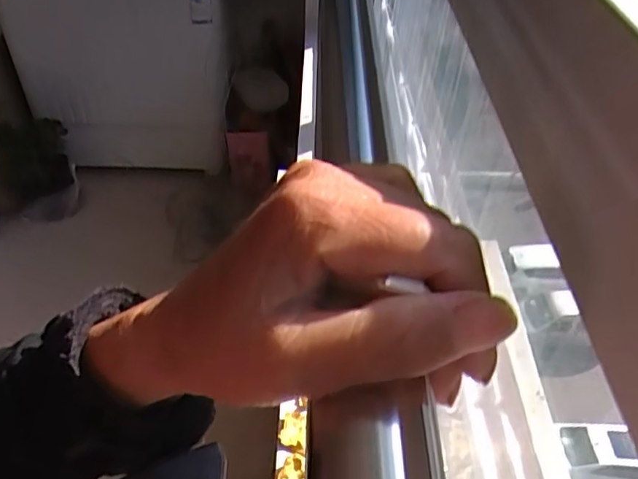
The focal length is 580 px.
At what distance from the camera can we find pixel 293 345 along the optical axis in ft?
0.50

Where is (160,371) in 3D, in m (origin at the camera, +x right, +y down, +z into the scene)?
(-0.054, 0.045, 0.195)

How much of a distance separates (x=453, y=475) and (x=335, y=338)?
591mm

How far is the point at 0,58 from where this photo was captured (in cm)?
169.9

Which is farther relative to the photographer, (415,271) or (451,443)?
(451,443)

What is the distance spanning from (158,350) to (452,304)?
102 millimetres

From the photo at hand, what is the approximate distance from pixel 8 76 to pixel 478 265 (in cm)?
191.3

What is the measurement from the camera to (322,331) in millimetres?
153

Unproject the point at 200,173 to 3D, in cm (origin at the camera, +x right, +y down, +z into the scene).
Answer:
(-36.2, -20.2, 176.3)

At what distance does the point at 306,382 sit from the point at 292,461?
1.824 ft

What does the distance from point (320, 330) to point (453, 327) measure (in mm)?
34

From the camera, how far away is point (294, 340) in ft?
0.51

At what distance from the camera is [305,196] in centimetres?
16.0

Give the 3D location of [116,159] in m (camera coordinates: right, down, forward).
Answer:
(-0.621, -0.245, 1.744)

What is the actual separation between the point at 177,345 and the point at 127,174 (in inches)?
66.23

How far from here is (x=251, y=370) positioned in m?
0.17

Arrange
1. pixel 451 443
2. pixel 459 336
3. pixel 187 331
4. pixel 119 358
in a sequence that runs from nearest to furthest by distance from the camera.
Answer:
pixel 459 336 < pixel 187 331 < pixel 119 358 < pixel 451 443

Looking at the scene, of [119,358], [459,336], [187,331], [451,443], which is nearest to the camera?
[459,336]

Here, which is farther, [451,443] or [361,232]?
[451,443]

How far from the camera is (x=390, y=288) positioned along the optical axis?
0.508ft

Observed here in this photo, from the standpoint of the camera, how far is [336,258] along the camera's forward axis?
15.8 centimetres

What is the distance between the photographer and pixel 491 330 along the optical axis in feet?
0.50

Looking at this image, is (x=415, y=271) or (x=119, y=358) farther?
(x=119, y=358)
